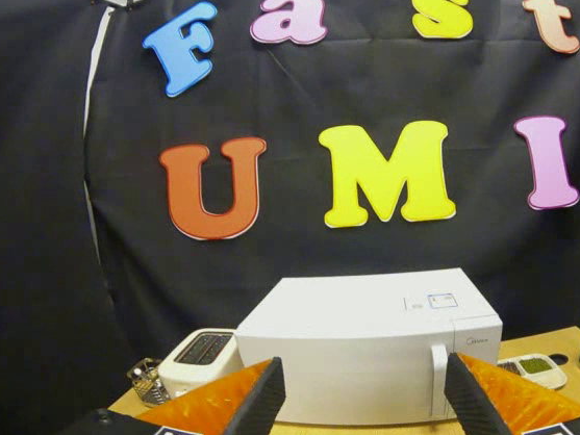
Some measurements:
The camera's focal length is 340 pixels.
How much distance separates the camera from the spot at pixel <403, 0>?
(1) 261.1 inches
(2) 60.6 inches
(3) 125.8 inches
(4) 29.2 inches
(4) 29.2 inches
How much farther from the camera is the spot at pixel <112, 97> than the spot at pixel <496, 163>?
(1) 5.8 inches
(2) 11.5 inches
(1) 5.8 inches
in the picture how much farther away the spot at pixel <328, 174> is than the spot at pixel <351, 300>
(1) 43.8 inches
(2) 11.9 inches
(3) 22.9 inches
(2) 11.9 inches
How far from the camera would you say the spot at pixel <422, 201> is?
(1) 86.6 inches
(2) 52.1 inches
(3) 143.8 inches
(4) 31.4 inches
(4) 31.4 inches
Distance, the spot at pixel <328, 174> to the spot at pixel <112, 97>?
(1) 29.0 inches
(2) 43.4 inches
(1) 29.0 inches
